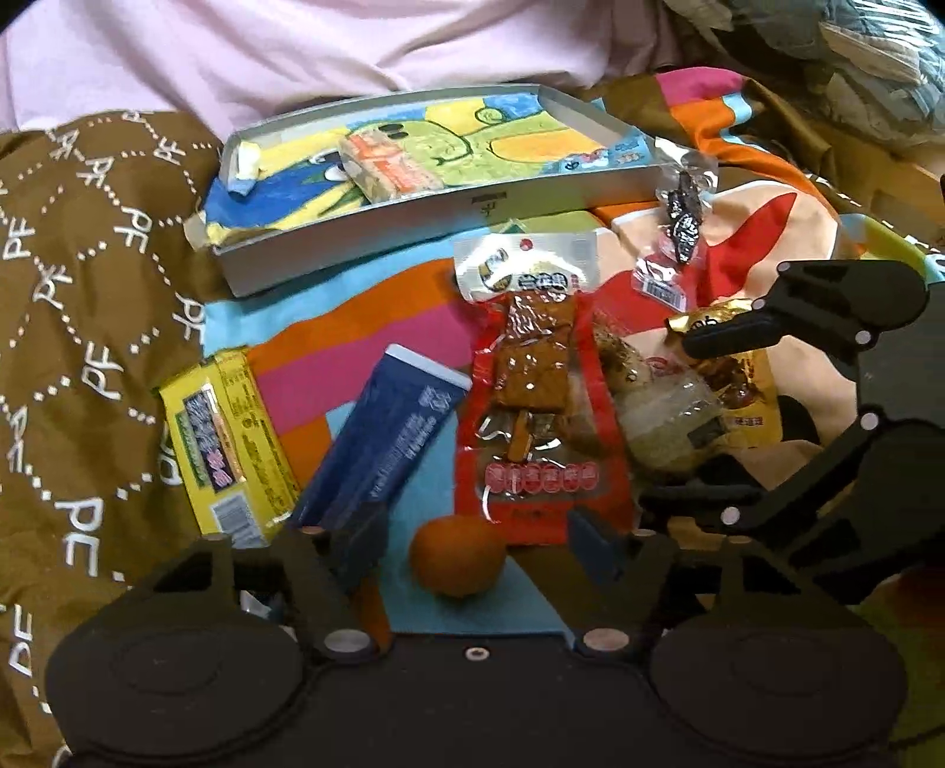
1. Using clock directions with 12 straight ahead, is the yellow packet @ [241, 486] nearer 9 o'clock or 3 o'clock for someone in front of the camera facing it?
3 o'clock
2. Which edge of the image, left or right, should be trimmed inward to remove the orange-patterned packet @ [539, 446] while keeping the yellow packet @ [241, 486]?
right
